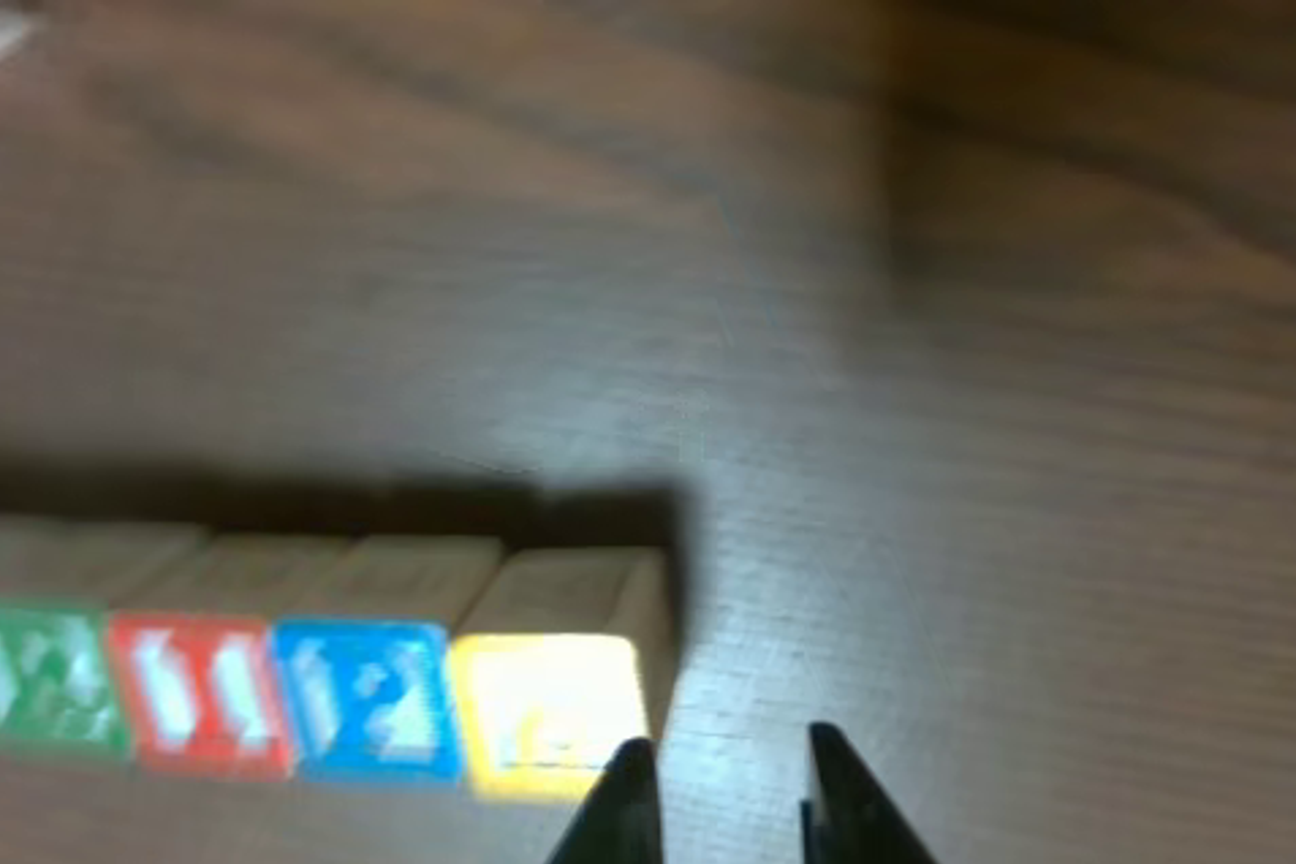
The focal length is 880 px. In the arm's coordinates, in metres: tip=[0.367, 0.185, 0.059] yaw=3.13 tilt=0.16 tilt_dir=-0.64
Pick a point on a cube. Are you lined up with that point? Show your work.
Cube: pixel (563, 656)
Going straight down, the gripper lands at: (758, 556)
Gap right in the picture ≈ -0.028 m
Gap up in the picture ≈ -0.005 m
Picture right, in the arm's axes = (cos(yaw), sin(yaw)) = (cos(3.13), sin(3.13)) = (-1.000, 0.012)
Picture up, in the arm's axes = (-sin(yaw), cos(yaw)) = (-0.012, -1.000)
Move = gap right × picture right + gap up × picture up = -0.028 × (-1.000, 0.012) + (-0.005) × (-0.012, -1.000) = (0.028, 0.005) m
Goal = tip + move = (0.367, 0.185) + (0.028, 0.005) = (0.395, 0.190) m
Length of the move = √(0.028² + 0.005²) = 0.028 m
Lined up (within 0.02 m)? 0.028 ≥ 0.02, so no
